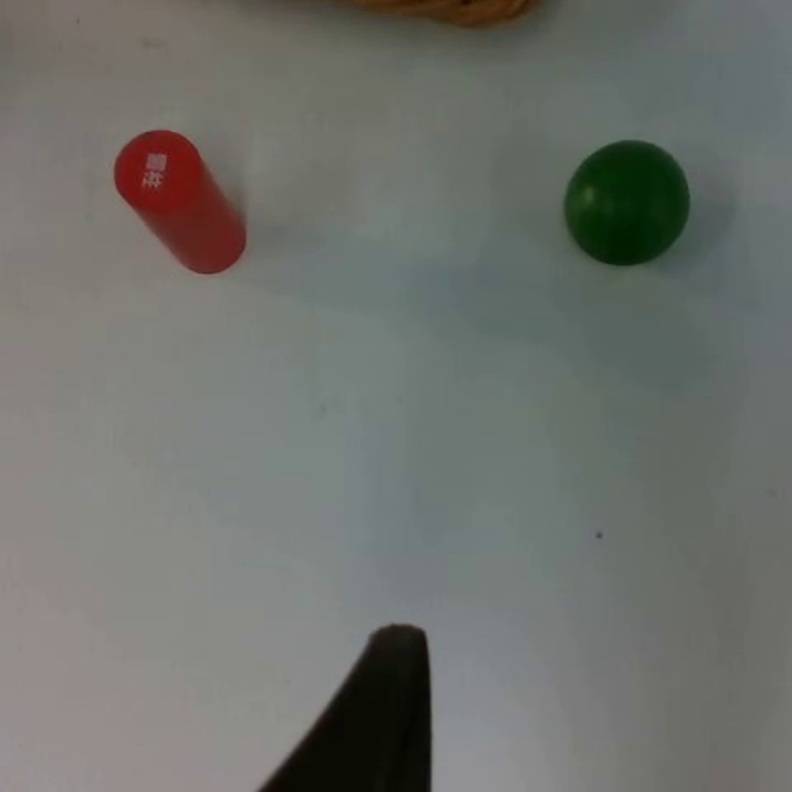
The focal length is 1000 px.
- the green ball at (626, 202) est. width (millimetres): 45
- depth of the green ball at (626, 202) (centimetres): 35
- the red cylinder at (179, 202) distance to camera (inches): 13
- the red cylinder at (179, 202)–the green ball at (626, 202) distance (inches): 6
